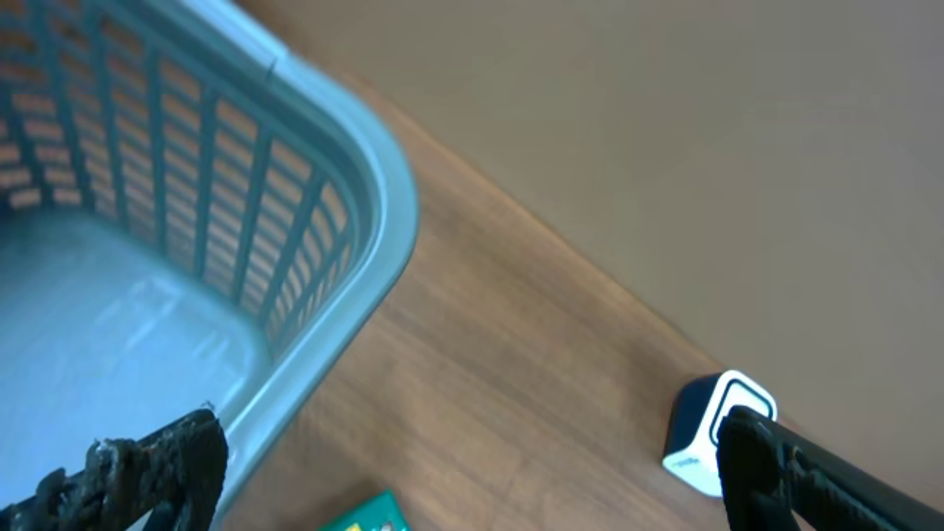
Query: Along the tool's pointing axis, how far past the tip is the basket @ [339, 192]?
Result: Estimated 163 millimetres.
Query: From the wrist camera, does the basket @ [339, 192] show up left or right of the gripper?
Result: left
